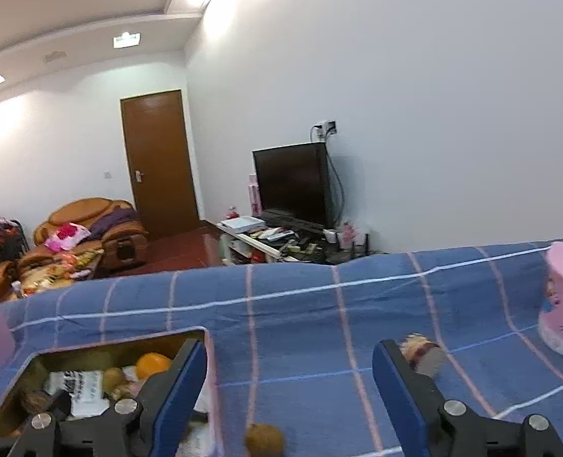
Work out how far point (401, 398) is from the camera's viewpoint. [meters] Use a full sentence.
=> From where the picture was taken, point (401, 398) is about 0.077 m away.
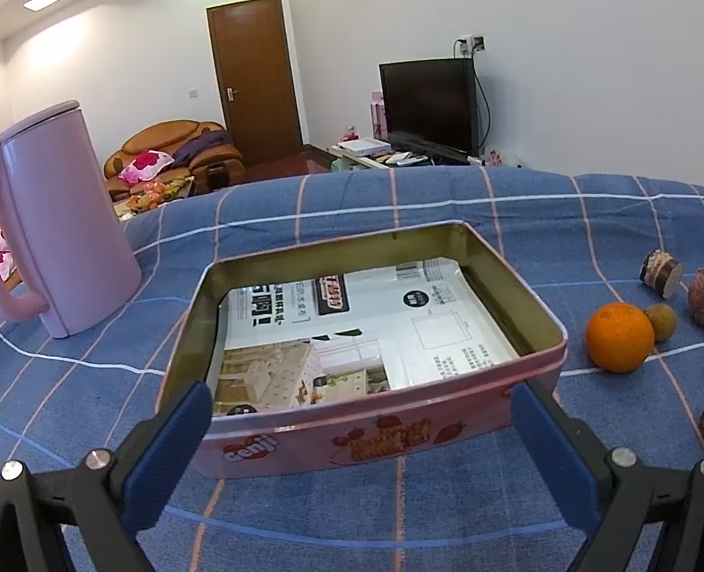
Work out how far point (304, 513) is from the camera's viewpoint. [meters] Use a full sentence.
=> From where the picture was taken, point (304, 513) is about 0.140 m away.
